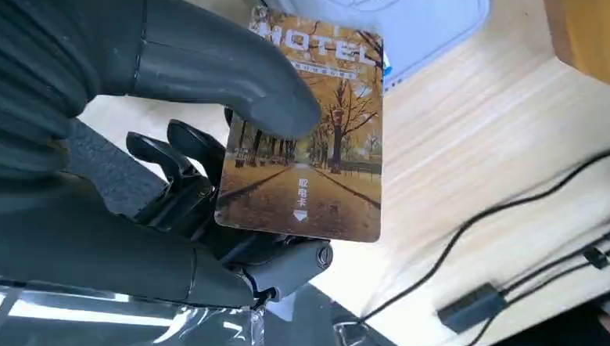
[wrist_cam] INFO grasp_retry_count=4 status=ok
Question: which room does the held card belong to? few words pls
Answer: Can't tell from the photo

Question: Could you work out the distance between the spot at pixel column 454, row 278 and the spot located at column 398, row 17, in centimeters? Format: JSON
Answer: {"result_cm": 37.3}

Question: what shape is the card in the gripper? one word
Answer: Rectangular

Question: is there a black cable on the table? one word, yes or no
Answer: Yes

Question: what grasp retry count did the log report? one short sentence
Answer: The log reported a grasp retry count of 4.

